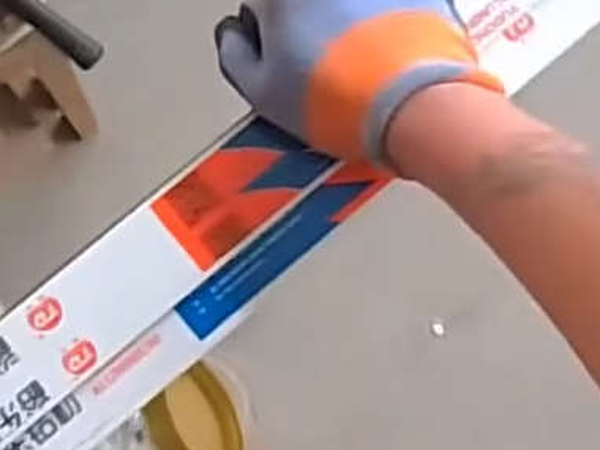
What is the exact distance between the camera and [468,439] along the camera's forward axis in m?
1.45

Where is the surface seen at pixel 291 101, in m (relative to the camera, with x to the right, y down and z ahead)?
(-0.005, -0.058, 0.440)

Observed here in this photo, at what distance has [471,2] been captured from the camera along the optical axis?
1.622 ft

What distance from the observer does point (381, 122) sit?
425mm

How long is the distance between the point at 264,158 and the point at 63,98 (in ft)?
2.72

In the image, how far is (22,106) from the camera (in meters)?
1.02

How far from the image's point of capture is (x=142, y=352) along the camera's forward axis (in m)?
0.45

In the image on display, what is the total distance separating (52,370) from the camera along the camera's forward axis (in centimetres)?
43.9

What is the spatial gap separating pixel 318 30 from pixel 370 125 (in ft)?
0.17

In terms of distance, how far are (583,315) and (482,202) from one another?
0.187ft

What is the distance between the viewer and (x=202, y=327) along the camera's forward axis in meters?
0.46

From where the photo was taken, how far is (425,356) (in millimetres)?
1435

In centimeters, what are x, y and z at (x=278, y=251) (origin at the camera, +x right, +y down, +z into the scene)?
(-1.2, 1.3, 47.0)

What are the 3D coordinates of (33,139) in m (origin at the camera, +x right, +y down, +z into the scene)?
(-0.338, -0.109, 1.142)

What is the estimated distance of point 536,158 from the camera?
0.39 m
